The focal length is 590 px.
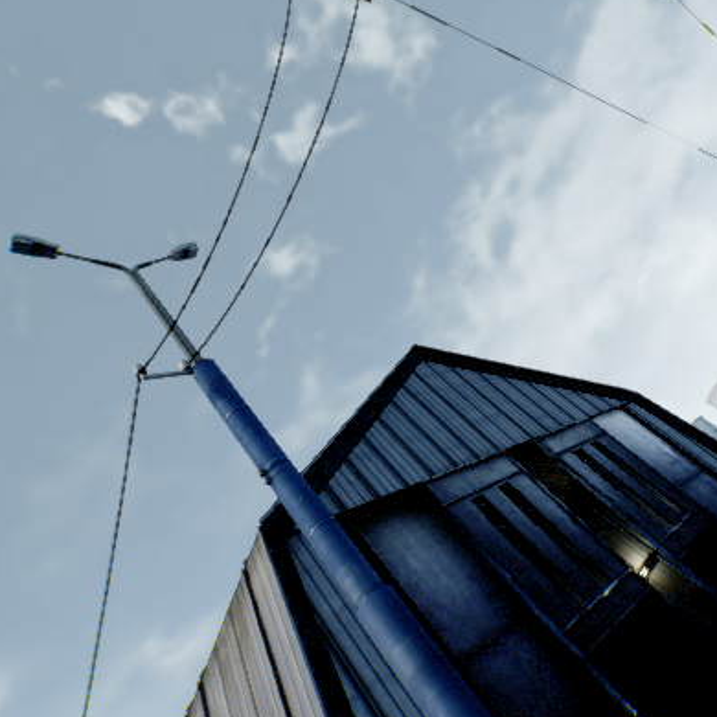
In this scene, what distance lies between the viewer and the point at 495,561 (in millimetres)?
17176

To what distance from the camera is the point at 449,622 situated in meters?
16.0

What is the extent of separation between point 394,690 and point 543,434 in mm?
13017

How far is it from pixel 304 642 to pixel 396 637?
1009 centimetres

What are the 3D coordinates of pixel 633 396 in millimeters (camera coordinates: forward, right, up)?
(30538, 14538, -1808)

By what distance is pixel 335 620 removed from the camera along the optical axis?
1435cm

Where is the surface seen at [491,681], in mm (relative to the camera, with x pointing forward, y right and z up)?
(15001, 3233, -7410)

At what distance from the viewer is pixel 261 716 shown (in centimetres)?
1475

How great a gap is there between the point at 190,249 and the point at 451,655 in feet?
37.0

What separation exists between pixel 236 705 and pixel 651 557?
24.7 m

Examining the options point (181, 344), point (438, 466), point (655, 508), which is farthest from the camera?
point (655, 508)

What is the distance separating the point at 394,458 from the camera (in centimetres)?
1984

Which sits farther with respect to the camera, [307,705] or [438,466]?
[438,466]

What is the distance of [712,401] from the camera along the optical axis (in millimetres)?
53115

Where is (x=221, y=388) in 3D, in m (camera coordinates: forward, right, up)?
(5.50, -1.20, -0.22)

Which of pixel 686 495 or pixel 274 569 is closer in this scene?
pixel 274 569

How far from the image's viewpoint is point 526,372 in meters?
28.6

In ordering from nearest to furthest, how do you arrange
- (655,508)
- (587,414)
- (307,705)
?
(307,705), (655,508), (587,414)

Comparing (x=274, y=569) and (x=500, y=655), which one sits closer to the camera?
(x=274, y=569)

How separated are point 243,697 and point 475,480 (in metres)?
8.84

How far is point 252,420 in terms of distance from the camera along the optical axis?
5.26m

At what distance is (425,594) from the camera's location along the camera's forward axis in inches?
647

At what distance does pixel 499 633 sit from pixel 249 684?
20.5ft
